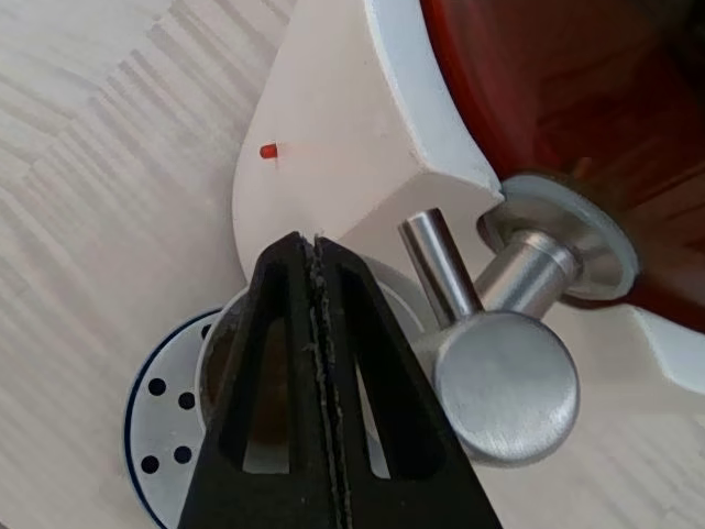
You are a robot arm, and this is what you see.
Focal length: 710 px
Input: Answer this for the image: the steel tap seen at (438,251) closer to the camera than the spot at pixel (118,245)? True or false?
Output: True.
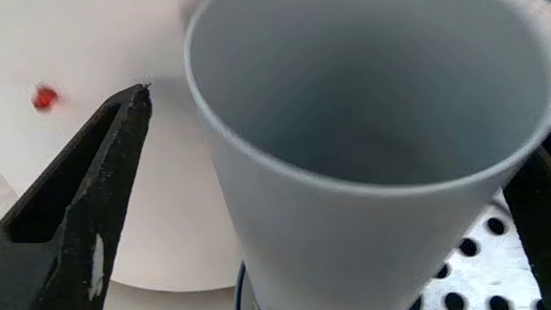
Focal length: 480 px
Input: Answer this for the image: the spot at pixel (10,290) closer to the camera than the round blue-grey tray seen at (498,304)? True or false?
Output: True.
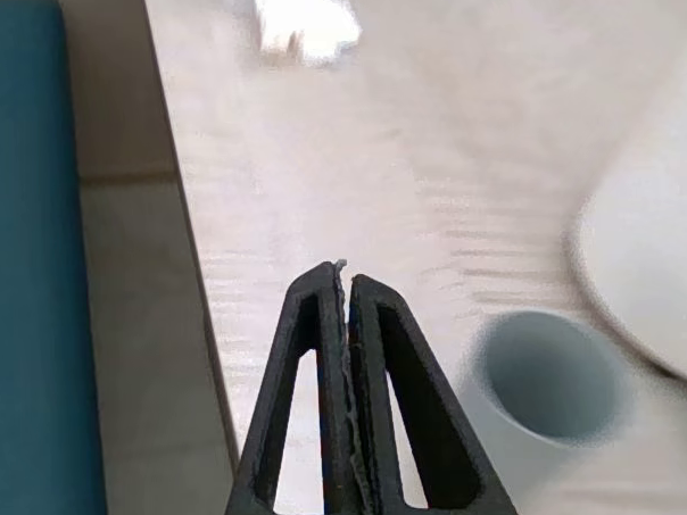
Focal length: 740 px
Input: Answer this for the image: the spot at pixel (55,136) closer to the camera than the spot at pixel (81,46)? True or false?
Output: True.
